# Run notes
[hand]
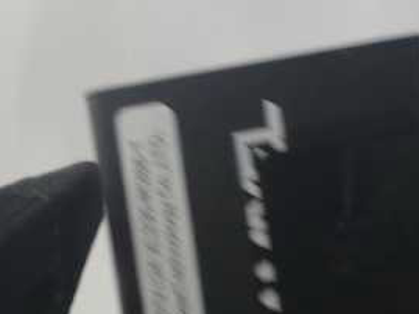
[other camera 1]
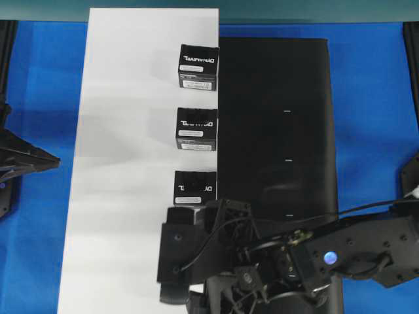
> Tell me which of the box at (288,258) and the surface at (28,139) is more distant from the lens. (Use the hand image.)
The surface at (28,139), it's more distant.
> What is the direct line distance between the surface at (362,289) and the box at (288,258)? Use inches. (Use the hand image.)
~0.5 inches
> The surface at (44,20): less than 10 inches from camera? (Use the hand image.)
Yes
